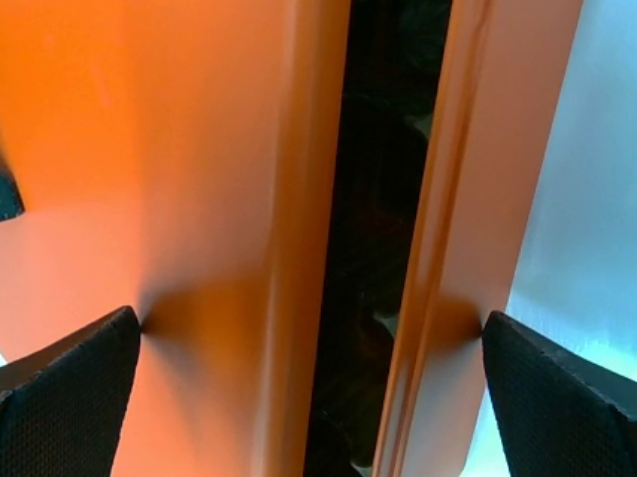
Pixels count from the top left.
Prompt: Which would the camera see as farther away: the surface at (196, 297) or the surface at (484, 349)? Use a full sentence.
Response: Ranking the surface at (196, 297) and the surface at (484, 349) by depth, the farther comes out as the surface at (484, 349).

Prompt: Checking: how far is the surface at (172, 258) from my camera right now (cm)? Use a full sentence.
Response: Looking through the camera, the surface at (172, 258) is about 13.1 cm away.

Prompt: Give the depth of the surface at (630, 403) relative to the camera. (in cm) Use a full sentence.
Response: The camera depth at the surface at (630, 403) is 8.8 cm.

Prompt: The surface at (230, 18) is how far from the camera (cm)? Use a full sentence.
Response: From the viewpoint of this photo, the surface at (230, 18) is 10.3 cm away.

